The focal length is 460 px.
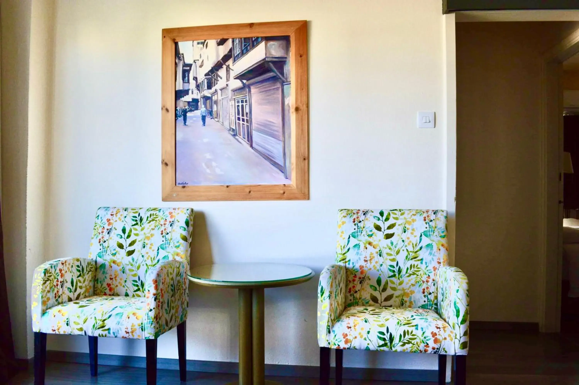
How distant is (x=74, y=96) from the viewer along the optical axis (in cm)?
287

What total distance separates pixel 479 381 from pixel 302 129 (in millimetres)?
1674

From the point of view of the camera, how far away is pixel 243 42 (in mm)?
2703

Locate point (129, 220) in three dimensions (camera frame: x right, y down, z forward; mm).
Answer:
(-910, 156, 2639)

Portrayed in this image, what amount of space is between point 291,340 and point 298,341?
0.13ft

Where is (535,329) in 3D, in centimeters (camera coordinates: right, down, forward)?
(185, 103, 350)

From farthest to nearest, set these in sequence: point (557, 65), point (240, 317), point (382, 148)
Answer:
point (557, 65), point (382, 148), point (240, 317)

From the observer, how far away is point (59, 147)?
2.88m

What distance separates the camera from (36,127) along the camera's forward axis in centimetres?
281

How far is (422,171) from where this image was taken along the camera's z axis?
2.57 m

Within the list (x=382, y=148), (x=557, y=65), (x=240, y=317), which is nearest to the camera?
(x=240, y=317)

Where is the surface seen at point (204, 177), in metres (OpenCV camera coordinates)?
(-0.50, -0.09, 2.74)

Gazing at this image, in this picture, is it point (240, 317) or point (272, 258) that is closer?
point (240, 317)

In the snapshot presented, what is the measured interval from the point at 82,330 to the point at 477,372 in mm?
2119

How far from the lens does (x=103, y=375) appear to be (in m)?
2.62

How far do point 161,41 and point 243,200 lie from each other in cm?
108

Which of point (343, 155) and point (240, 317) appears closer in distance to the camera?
point (240, 317)

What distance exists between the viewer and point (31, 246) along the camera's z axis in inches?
109

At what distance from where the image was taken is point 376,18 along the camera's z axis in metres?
2.61

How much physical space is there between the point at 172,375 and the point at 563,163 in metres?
3.99

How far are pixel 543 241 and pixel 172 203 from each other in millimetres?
2699

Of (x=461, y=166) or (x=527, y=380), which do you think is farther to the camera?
(x=461, y=166)

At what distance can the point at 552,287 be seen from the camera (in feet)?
11.3
